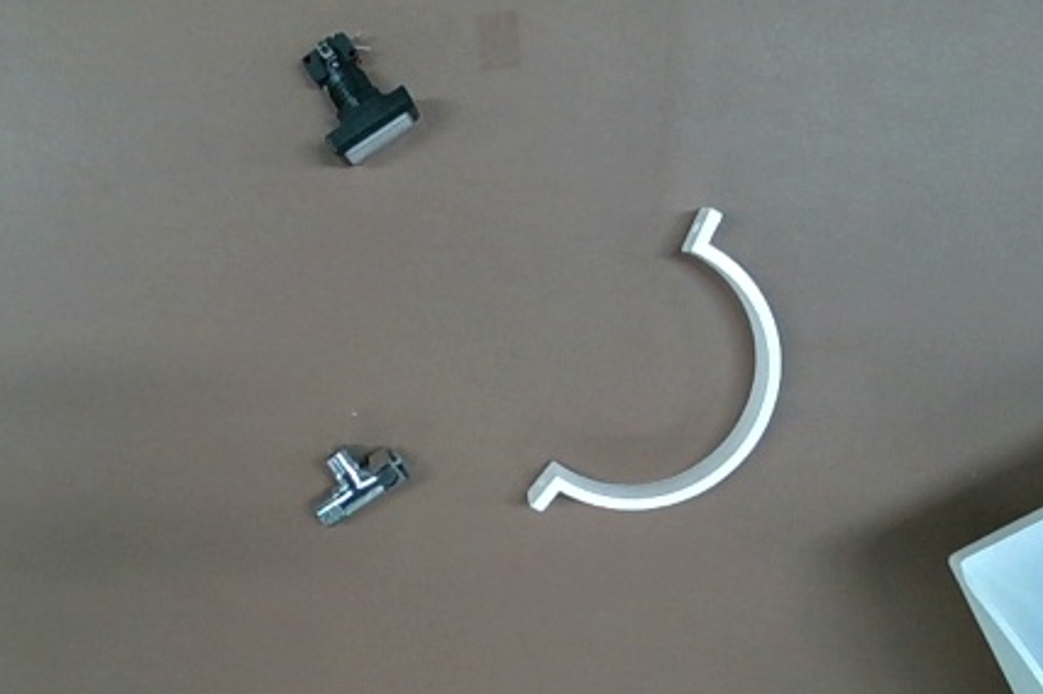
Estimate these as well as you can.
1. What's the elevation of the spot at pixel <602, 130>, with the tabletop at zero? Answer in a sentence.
It's 0.0 inches up.
